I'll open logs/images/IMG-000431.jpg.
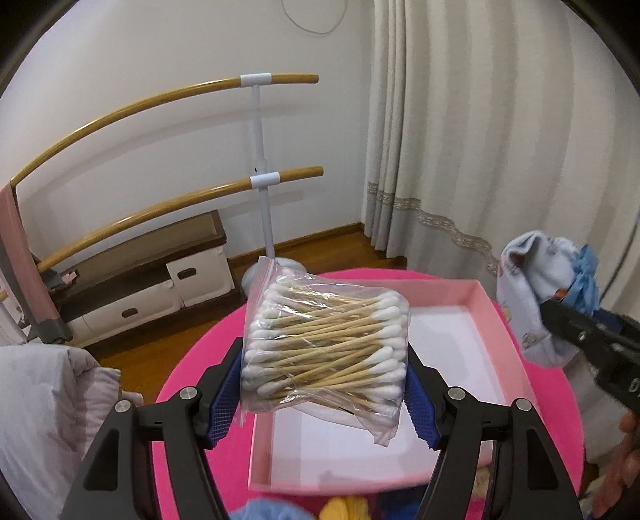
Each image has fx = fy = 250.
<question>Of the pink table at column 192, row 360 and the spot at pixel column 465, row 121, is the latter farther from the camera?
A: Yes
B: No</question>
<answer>A</answer>
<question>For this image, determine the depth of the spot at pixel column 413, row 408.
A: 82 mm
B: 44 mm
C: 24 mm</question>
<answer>A</answer>
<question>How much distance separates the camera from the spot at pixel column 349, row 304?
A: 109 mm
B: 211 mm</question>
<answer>A</answer>
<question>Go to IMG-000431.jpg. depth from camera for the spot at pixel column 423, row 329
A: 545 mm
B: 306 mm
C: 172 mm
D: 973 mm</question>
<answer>B</answer>
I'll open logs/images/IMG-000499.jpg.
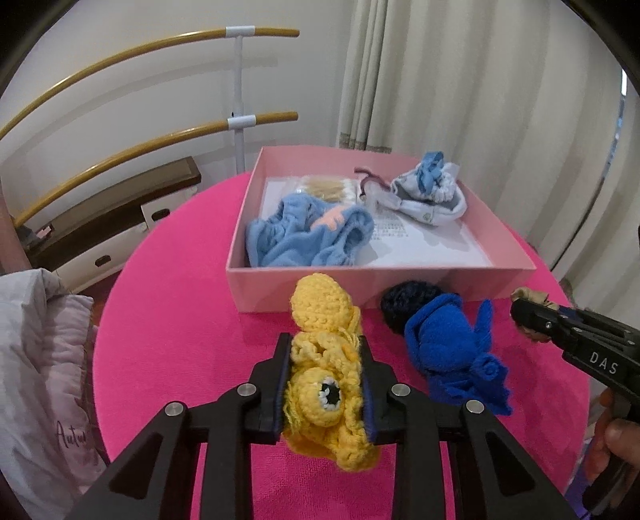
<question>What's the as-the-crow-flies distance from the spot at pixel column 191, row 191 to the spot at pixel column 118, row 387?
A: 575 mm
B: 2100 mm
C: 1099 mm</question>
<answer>C</answer>
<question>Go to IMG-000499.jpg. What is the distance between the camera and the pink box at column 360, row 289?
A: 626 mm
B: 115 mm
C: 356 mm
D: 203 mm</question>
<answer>D</answer>
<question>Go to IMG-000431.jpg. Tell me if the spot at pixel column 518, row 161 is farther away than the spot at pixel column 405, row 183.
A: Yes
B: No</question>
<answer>B</answer>
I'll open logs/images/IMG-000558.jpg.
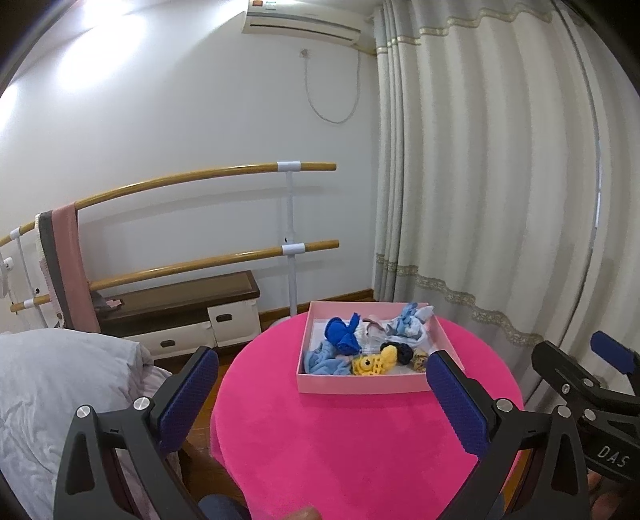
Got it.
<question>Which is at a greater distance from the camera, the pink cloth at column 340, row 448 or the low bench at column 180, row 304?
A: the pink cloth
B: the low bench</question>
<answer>B</answer>
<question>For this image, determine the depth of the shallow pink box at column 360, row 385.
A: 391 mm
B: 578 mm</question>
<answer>A</answer>
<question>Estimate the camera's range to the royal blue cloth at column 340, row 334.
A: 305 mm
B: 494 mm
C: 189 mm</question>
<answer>B</answer>
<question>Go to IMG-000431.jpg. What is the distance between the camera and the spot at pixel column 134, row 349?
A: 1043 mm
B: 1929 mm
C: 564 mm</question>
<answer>A</answer>
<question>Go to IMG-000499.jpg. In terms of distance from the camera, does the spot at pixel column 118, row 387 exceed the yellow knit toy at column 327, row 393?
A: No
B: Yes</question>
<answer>B</answer>
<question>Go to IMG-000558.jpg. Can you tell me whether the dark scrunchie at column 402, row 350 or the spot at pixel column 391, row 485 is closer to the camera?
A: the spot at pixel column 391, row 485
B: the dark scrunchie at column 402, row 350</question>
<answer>A</answer>
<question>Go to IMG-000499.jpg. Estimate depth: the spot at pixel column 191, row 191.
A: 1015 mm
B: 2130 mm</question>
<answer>A</answer>
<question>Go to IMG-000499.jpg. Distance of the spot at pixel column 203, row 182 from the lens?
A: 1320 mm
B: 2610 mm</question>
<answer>A</answer>
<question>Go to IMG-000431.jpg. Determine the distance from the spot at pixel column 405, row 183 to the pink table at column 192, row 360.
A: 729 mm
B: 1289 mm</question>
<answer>B</answer>
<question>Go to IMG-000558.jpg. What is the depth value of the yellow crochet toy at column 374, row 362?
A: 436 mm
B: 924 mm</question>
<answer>A</answer>
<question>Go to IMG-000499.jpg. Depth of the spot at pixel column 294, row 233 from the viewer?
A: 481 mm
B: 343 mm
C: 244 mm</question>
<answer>C</answer>
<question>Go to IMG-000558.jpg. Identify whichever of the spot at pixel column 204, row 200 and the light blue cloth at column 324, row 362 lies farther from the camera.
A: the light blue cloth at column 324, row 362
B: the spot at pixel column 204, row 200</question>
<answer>B</answer>
